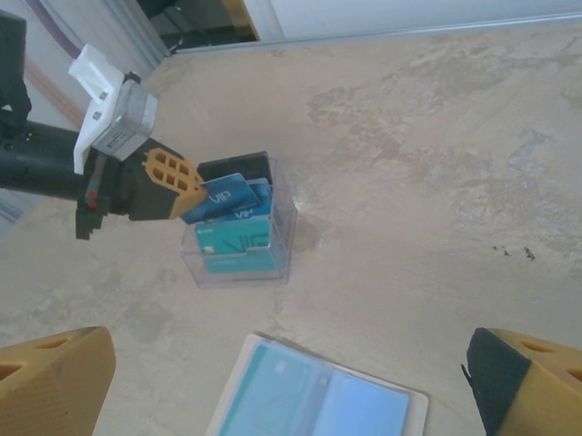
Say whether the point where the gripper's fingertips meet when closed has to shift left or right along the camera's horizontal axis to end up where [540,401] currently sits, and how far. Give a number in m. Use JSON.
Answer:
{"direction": "right", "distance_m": 0.048}

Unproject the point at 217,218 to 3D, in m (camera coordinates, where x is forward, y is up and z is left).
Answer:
(0.377, -0.003, 0.075)

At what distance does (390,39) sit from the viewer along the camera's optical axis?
0.542 metres

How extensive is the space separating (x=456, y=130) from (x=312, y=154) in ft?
0.550

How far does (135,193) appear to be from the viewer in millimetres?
296

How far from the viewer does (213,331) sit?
1.174ft

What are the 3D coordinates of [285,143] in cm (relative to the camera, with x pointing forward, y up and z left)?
(48.7, 9.8, 0.4)

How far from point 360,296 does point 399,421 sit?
0.338 feet

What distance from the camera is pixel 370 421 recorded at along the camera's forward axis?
0.261 m

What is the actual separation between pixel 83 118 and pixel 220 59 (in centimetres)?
31.8

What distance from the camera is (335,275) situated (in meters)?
0.346

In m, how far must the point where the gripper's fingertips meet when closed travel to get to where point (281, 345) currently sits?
0.238

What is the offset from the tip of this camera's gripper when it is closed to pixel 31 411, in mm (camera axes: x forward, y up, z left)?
(-27, -3, 49)

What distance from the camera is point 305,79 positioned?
56.1cm

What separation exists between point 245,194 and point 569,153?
0.309 m

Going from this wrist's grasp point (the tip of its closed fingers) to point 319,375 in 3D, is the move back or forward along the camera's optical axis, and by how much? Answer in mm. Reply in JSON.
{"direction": "forward", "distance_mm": 198}

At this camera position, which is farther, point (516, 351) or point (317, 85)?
point (317, 85)

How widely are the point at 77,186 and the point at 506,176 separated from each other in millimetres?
379

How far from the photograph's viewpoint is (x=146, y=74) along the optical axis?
0.849 meters

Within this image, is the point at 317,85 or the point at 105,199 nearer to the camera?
the point at 105,199

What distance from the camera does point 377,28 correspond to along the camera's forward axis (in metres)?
0.642

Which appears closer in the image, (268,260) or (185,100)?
(268,260)

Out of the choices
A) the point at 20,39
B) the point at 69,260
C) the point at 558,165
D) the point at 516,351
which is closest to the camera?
the point at 516,351

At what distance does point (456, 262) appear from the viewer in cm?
31.1

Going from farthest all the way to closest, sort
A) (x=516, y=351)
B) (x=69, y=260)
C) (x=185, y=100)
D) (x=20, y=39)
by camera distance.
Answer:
(x=185, y=100)
(x=69, y=260)
(x=20, y=39)
(x=516, y=351)

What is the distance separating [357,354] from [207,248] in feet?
0.605

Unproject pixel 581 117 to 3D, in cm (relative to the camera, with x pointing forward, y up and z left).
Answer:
(34.9, 9.7, -28.8)
